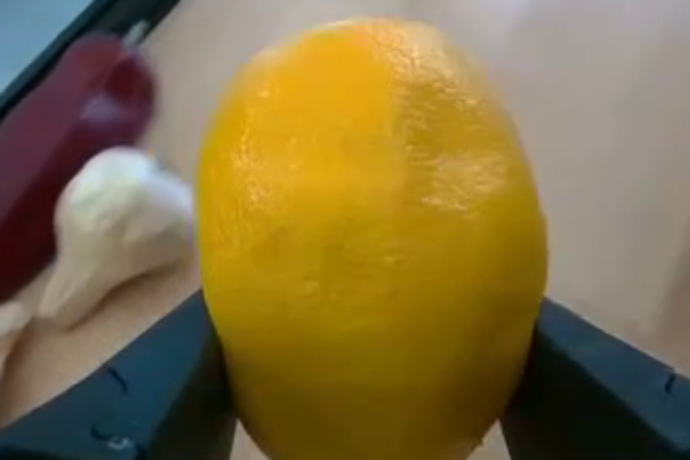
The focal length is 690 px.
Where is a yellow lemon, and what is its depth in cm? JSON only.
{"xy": [370, 241], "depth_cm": 7.8}
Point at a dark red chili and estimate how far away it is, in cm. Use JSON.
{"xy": [32, 174], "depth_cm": 24.4}
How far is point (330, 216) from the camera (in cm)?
7.9
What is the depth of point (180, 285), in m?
0.250
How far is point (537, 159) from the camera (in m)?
0.264
